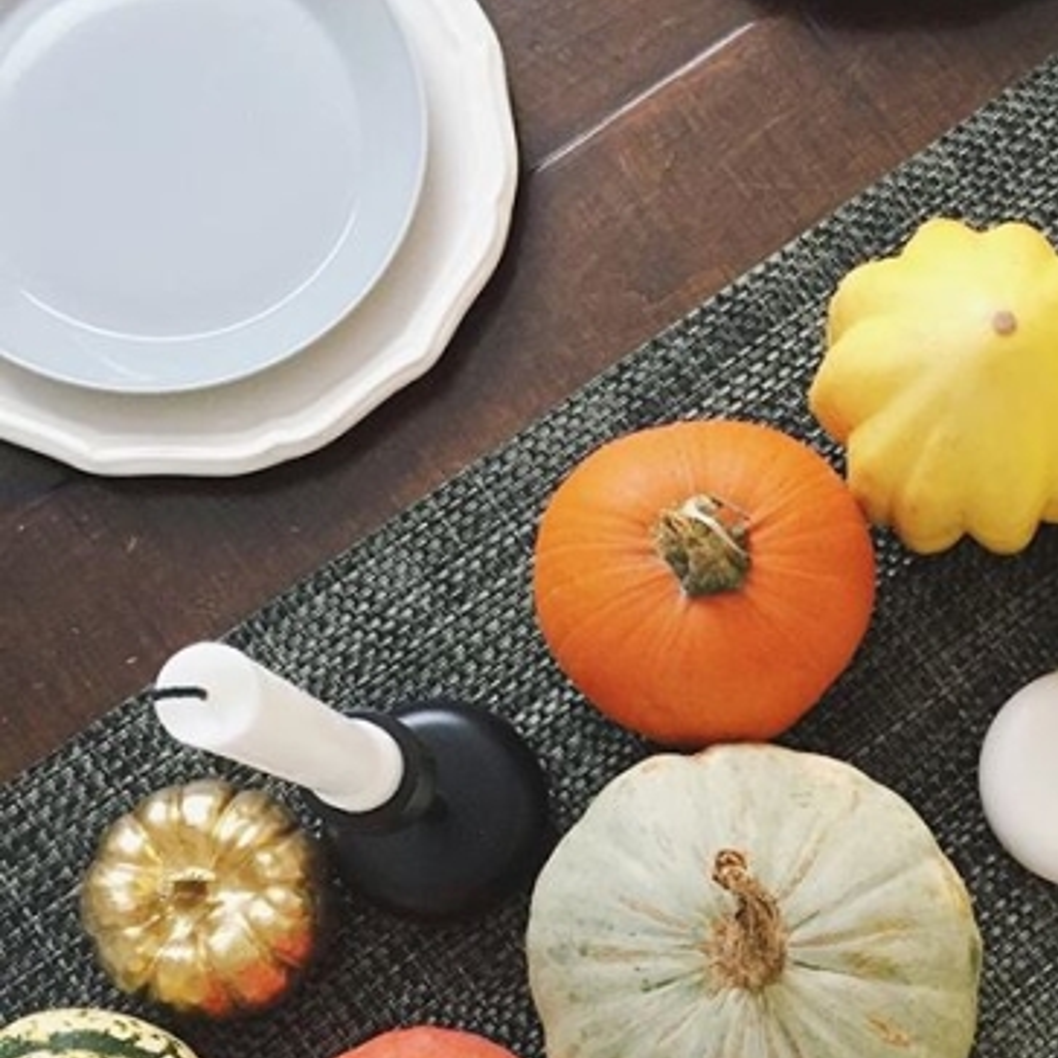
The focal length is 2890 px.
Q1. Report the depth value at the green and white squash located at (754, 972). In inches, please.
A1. 37.9 in

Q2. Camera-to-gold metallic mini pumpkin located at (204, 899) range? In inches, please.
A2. 42.1 in

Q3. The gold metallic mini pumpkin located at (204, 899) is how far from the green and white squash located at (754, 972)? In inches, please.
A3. 9.1 in

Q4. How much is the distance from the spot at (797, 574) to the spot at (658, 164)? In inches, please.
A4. 9.0 in

